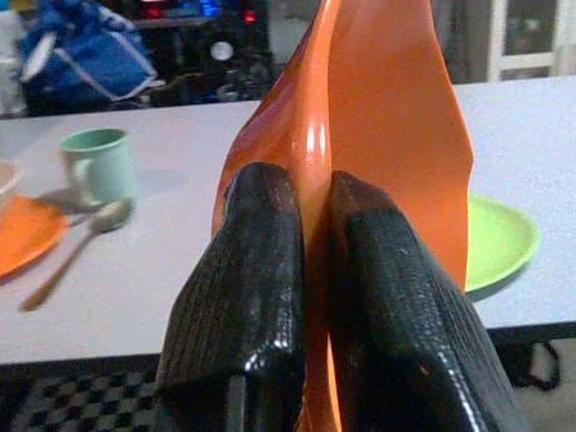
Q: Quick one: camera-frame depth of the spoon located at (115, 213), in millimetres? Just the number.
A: 565
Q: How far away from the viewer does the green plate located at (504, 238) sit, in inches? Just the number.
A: 17.8
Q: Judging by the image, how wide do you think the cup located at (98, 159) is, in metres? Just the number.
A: 0.073
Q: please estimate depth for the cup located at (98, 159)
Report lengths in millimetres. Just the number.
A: 571
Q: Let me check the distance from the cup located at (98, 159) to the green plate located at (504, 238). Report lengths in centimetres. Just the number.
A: 41.3
